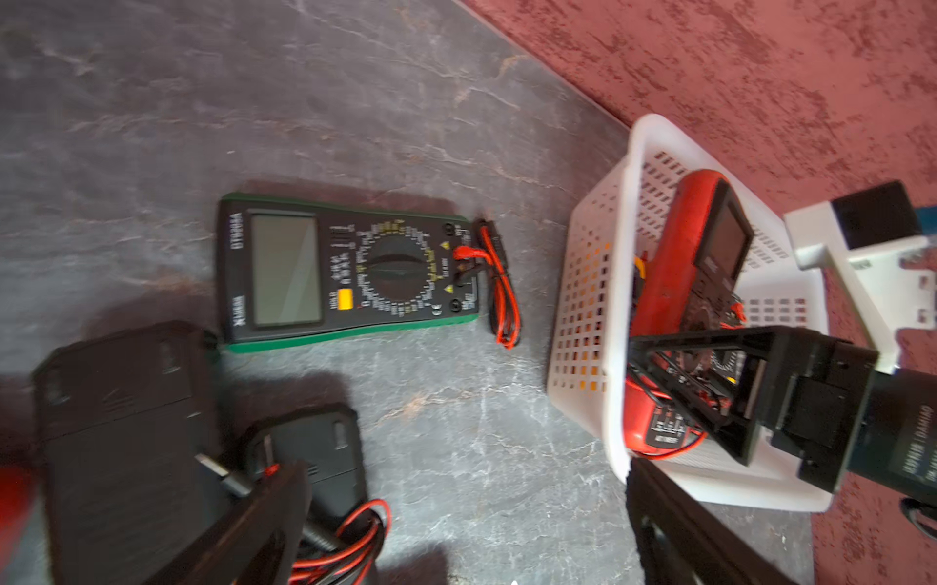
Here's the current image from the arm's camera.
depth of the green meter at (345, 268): 21 cm.
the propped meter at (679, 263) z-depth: 22 cm.
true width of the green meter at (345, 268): 8 cm.
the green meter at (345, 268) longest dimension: 15 cm.
